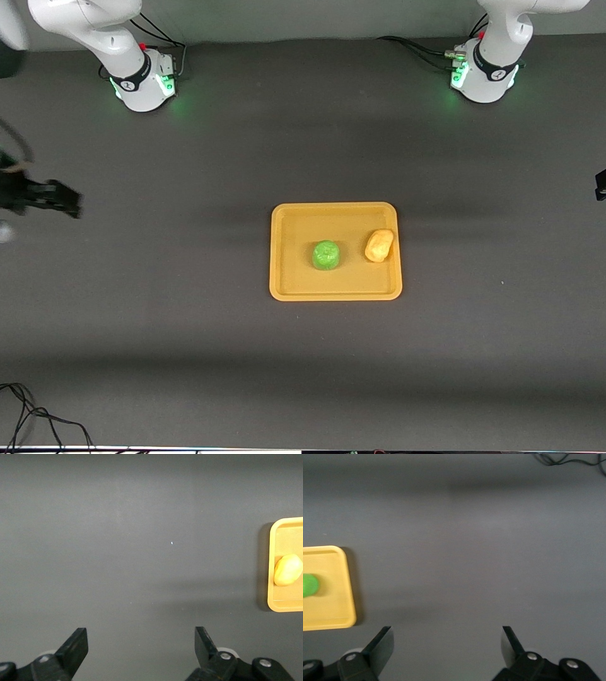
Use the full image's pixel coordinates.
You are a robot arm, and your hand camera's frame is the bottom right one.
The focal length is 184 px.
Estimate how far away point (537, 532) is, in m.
0.571
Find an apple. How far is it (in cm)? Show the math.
Pixel: (309, 585)
Edge pixels: (311, 574), (311, 595)
Size in pixels = 595 - 574 = 21 px
Actual size ≈ 6.7 cm
Distance = focal length × actual size / size in pixels = 184 × 6.7 / 21 = 58.7 cm
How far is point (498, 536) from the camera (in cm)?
57.0
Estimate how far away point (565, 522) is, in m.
0.568
